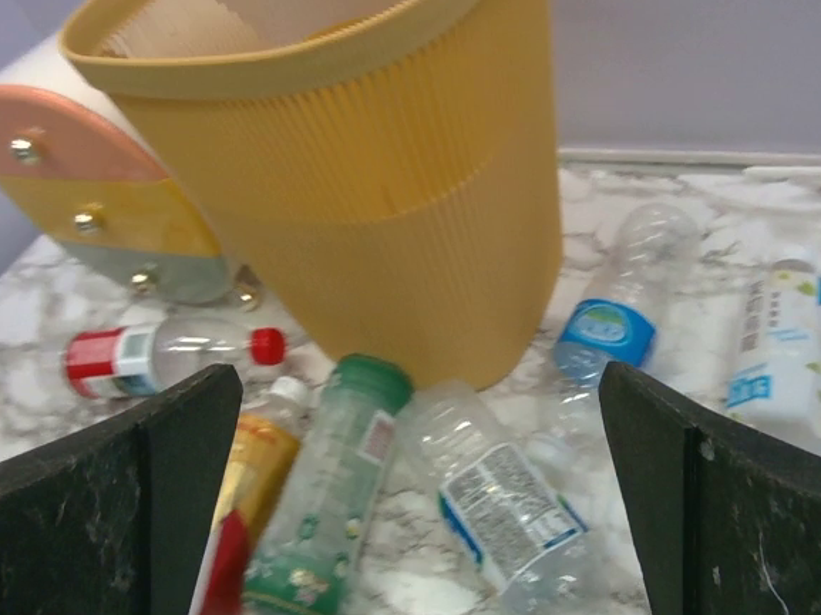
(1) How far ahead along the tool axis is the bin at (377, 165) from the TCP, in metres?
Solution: 0.157 metres
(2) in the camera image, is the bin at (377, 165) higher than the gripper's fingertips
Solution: yes
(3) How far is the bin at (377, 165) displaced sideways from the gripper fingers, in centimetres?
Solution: left: 2.3 centimetres
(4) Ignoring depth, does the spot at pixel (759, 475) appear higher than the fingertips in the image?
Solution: no
